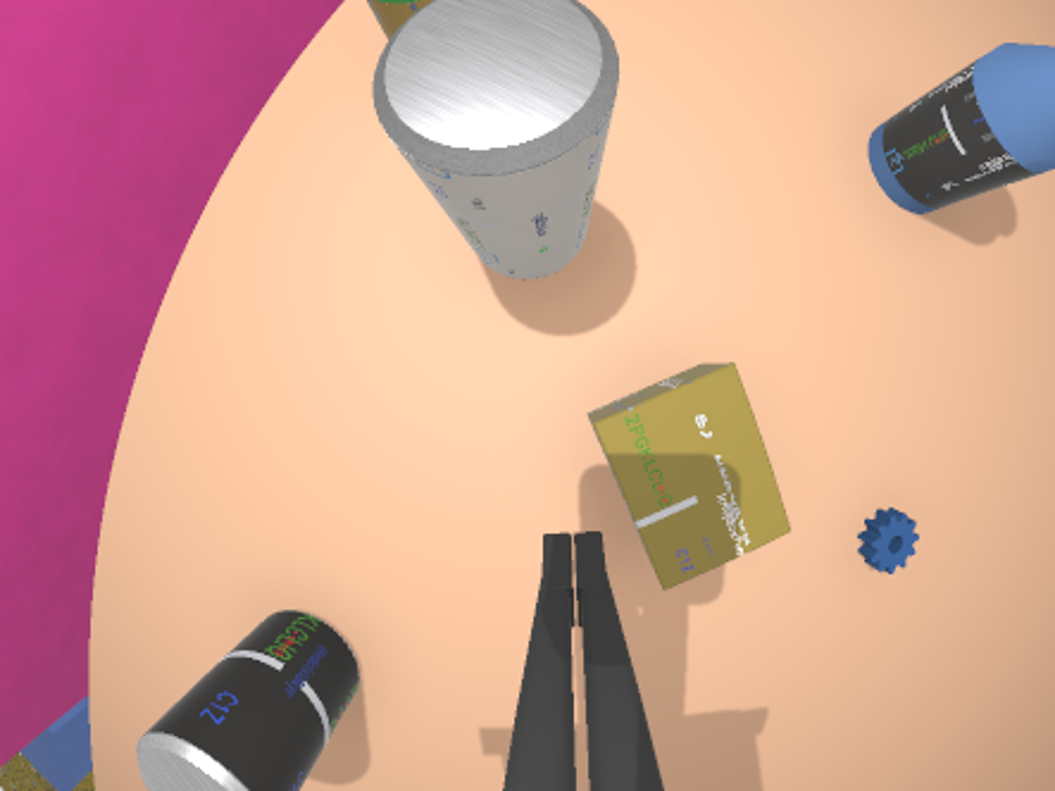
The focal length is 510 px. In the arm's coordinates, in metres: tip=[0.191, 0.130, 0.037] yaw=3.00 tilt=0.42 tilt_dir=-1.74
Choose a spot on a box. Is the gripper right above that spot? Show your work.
Box: at (691, 470)
Going straight down, the gripper lands at: (568, 492)
Error right in the image: about 0.046 m
Error up in the image: about 0.017 m
Image right, in the arm's axes = (cos(yaw), sin(yaw)) = (cos(3.00), sin(3.00)) = (-0.990, 0.141)
Image up, in the arm's axes = (-sin(yaw), cos(yaw)) = (-0.141, -0.990)
Move = error right * image right + error up * image up = 0.046 * (-0.990, 0.141) + 0.017 * (-0.141, -0.990) = (-0.048, -0.010) m
Target = tip + move = (0.191, 0.130) + (-0.048, -0.010) = (0.143, 0.120) m
Length of the move = sqrt((-0.048)^2 + (-0.010)^2) = 0.049 m
Lined up (within 0.02 m)? 0.049 >= 0.02, so no
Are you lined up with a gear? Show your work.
Gear: at (879, 537)
Going straight down, the gripper lands at: (568, 492)
Error right in the image: about 0.158 m
Error up in the image: about -0.030 m
Image right, in the arm's axes = (cos(yaw), sin(yaw)) = (cos(3.00), sin(3.00)) = (-0.990, 0.141)
Image up, in the arm's axes = (-sin(yaw), cos(yaw)) = (-0.141, -0.990)
Move = error right * image right + error up * image up = 0.158 * (-0.990, 0.141) + (-0.030) * (-0.141, -0.990) = (-0.152, 0.052) m
Target = tip + move = (0.191, 0.130) + (-0.152, 0.052) = (0.039, 0.182) m
Length of the move = sqrt((-0.152)^2 + 0.052^2) = 0.161 m
Lined up (within 0.02 m)? 0.161 >= 0.02, so no
